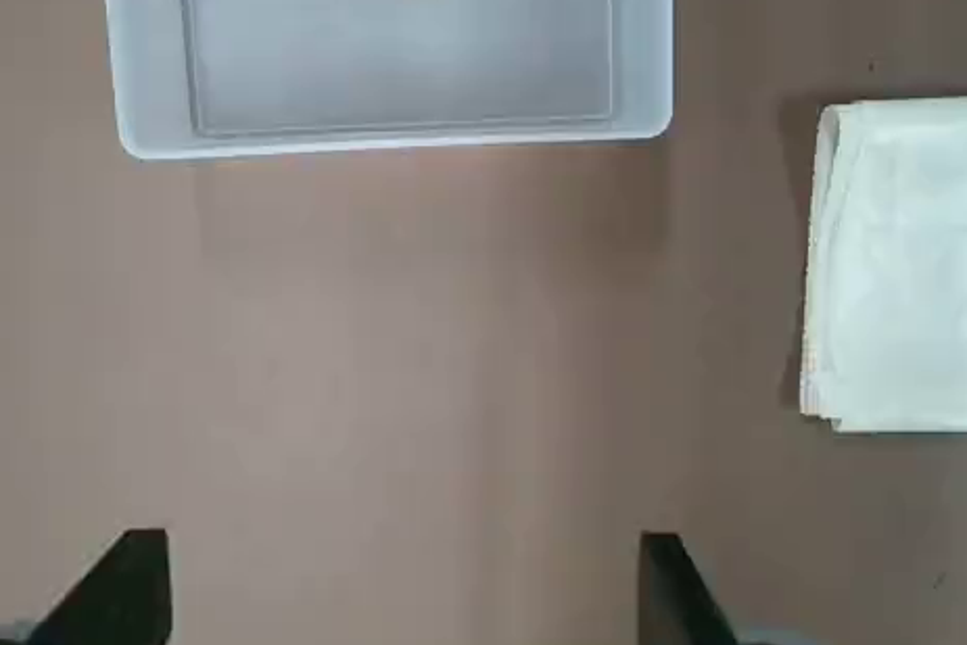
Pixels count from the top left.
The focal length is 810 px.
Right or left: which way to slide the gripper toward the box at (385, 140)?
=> left
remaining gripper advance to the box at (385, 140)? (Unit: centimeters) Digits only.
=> 33.3
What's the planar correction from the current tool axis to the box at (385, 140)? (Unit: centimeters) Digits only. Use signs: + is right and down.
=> (-3.7, -9.2)
